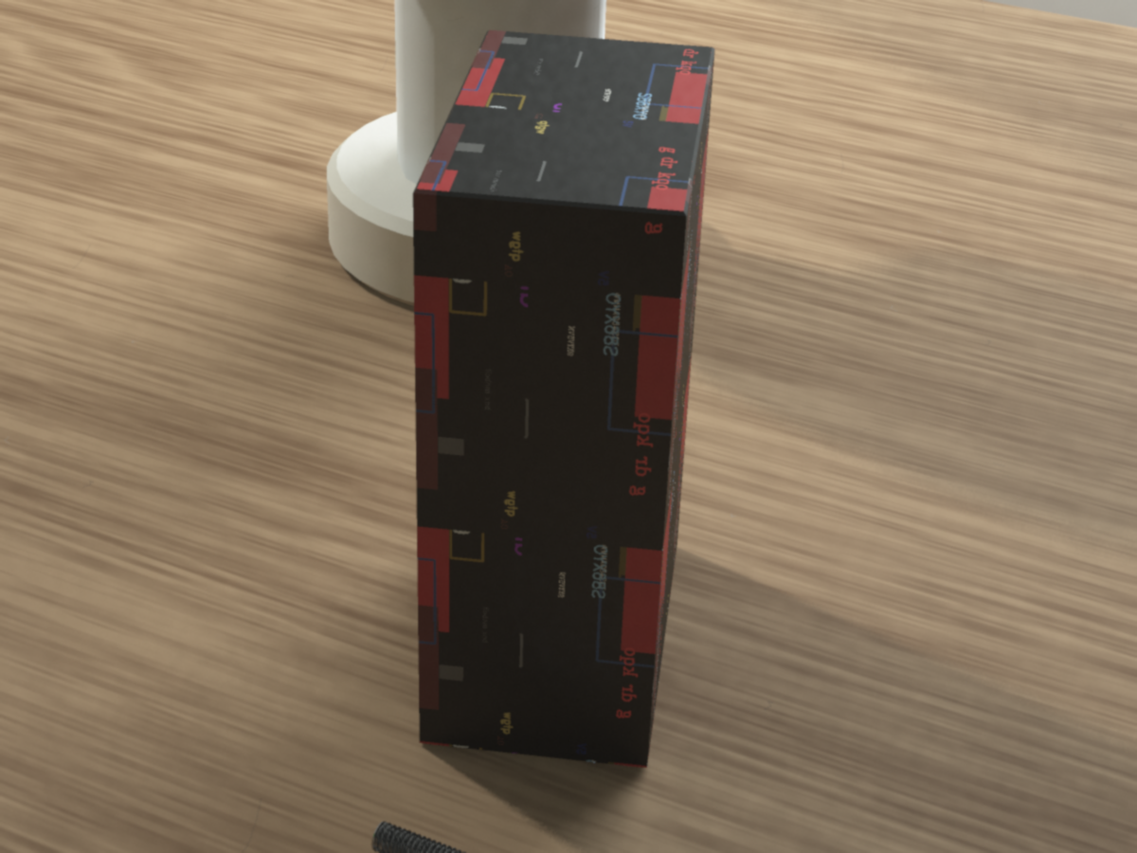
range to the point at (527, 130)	45.5 cm
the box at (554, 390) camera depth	44.8 cm
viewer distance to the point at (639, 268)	42.9 cm
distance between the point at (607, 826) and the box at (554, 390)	11.8 cm
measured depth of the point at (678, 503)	56.8 cm
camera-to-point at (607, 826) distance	48.8 cm
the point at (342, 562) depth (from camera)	58.0 cm
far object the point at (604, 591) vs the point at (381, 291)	the point at (381, 291)
